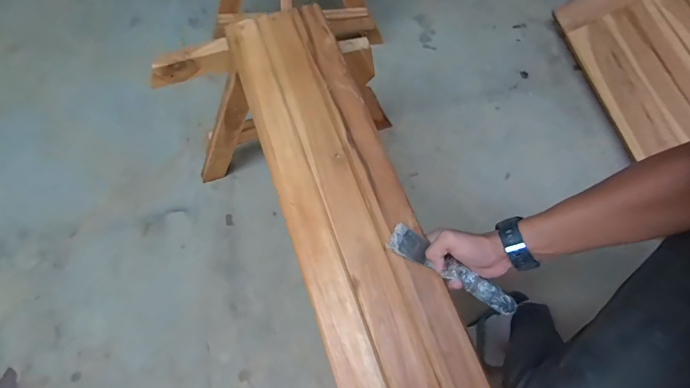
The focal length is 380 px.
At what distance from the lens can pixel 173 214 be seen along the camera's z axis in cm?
102.5

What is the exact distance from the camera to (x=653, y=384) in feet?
1.402

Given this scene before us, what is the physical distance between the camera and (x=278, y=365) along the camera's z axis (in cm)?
89.9

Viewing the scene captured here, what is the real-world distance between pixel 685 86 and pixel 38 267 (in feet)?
5.794

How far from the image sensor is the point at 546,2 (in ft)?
4.399

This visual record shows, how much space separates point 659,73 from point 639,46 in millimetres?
99

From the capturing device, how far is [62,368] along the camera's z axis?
0.894 metres

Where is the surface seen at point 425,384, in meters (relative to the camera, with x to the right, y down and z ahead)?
(0.100, 0.235, 0.470)

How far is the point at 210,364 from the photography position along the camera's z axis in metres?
0.896

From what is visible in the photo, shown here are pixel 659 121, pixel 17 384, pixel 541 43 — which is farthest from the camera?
pixel 541 43

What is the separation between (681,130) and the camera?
3.289 feet

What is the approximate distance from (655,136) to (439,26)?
0.711m

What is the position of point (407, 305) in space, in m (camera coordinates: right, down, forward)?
(0.082, 0.148, 0.505)

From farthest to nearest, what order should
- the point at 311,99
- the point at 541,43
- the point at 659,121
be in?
the point at 541,43 > the point at 659,121 > the point at 311,99

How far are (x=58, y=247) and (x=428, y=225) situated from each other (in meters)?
0.973

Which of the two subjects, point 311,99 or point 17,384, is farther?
point 17,384

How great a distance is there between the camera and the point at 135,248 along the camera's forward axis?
995 millimetres

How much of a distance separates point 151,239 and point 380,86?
77.9 centimetres

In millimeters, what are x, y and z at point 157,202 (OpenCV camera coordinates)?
(-508, 24, 1029)

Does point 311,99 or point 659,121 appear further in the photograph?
point 659,121

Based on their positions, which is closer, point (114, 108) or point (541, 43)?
point (114, 108)

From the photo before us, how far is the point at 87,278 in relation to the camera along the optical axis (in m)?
0.959

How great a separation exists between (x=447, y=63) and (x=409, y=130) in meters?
0.291
